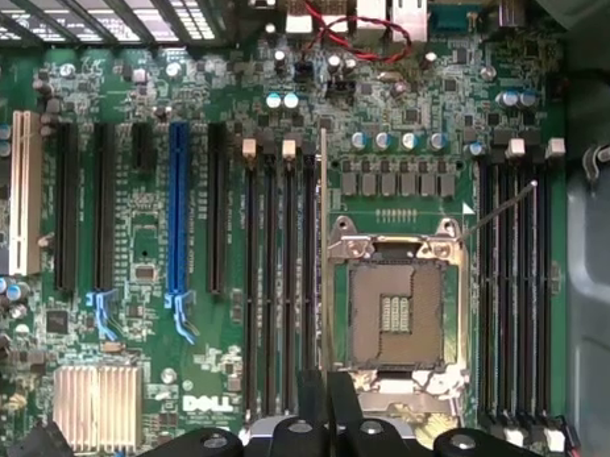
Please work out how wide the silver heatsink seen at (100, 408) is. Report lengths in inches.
2 inches
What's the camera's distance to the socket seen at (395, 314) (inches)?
11 inches
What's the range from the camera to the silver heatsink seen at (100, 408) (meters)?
0.27 meters
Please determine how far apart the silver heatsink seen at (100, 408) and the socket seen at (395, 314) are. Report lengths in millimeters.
165 millimeters
